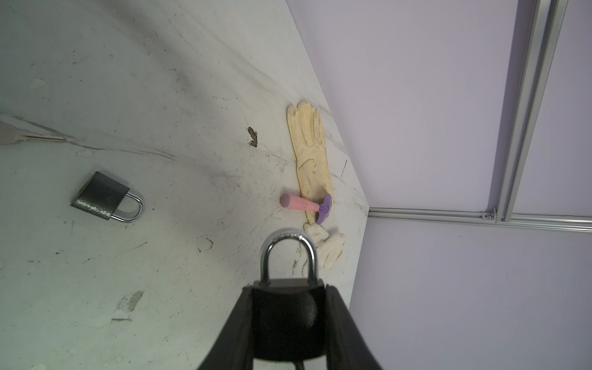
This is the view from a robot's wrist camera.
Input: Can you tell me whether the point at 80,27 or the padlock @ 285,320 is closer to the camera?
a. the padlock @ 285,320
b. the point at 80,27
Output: a
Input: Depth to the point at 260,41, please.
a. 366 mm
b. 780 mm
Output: a
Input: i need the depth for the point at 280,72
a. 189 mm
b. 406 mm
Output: b
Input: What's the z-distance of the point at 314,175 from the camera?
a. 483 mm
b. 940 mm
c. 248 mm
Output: a
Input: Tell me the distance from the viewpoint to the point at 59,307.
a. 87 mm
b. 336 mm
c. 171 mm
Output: c
